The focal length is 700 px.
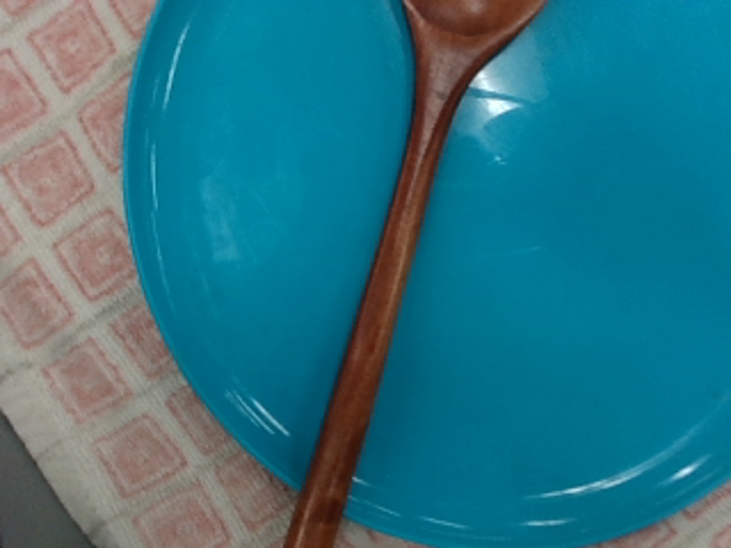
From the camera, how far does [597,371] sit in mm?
171

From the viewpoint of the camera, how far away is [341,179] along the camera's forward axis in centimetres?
16.7

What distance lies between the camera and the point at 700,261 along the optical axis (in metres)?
0.171

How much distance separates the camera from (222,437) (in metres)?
0.171

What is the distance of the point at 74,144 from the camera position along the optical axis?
0.170 m

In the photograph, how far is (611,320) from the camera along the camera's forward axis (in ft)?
0.560

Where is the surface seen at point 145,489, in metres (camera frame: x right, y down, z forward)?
(-0.056, 0.053, 0.171)

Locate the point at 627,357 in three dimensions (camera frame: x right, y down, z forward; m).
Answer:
(0.061, 0.021, 0.171)

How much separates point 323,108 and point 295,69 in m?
0.011

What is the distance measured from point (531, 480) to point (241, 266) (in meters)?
0.087

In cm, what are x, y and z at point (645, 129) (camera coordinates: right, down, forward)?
(6.5, -3.5, 17.0)

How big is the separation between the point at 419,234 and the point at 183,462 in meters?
0.080

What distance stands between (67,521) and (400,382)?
0.282 ft

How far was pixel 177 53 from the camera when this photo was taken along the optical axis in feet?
0.530

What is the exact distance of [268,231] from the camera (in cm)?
16.7

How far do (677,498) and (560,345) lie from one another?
0.148ft

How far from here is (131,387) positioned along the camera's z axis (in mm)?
171

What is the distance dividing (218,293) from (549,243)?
8.1 cm
